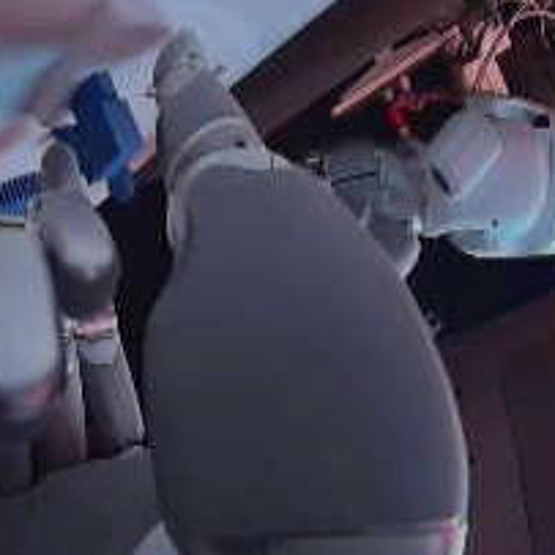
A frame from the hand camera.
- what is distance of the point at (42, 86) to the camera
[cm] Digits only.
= 9.8
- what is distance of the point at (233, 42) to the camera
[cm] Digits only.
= 16.5
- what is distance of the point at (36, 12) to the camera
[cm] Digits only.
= 6.9
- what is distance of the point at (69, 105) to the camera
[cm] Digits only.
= 10.9
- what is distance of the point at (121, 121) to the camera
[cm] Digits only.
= 10.4
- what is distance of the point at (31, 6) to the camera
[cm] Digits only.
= 6.6
